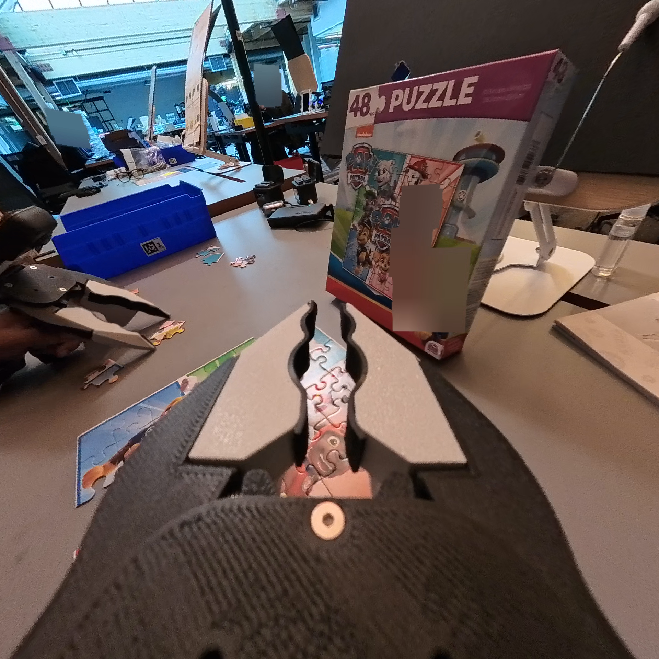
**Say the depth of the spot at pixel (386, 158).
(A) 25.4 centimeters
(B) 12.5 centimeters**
A

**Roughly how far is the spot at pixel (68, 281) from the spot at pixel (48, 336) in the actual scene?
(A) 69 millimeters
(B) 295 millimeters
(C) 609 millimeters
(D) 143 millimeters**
A

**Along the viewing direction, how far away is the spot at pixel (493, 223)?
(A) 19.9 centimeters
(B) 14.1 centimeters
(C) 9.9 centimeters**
A

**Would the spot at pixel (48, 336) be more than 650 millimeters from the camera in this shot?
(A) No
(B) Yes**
A

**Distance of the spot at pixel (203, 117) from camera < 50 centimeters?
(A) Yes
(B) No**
B

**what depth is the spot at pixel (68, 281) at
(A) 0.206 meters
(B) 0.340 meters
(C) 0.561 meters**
B

